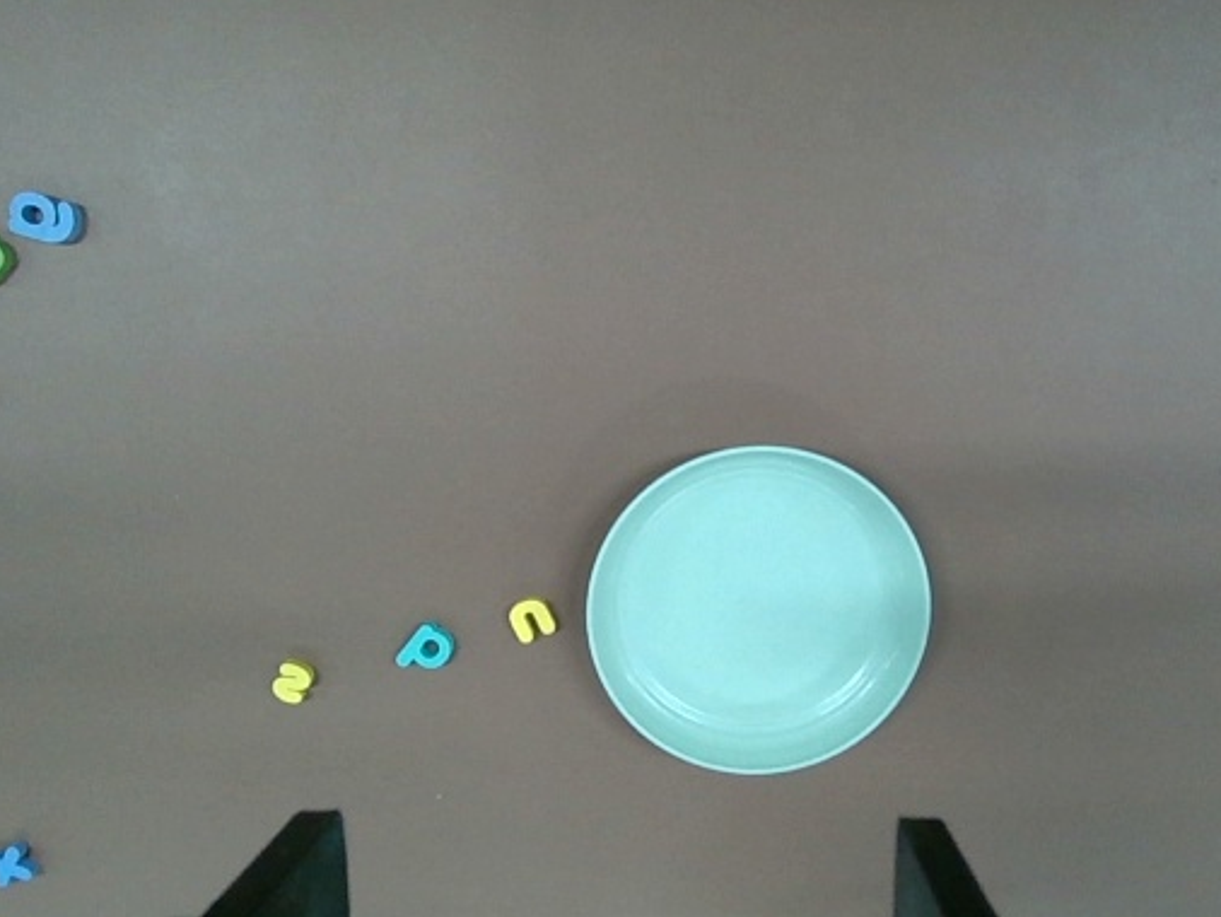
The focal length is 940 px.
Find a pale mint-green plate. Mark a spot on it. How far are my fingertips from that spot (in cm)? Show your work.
Where the fingertips would meet: pixel (629, 838), depth ≈ 16.4 cm
Pale mint-green plate: pixel (758, 590), depth ≈ 55.6 cm
Ahead = object depth - fingertip depth = 55.6 - 16.4 = 39.2 cm
Right of the fingertips ≈ 5.1 cm
Down from the fingertips ≈ -0.5 cm
Distance = √(ahead² + right² + down²) = √(39.2² + 5.1² + (-0.5)²) = 39.5 cm
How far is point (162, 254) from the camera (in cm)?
51.0
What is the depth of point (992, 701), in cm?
57.7
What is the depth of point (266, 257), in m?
0.51
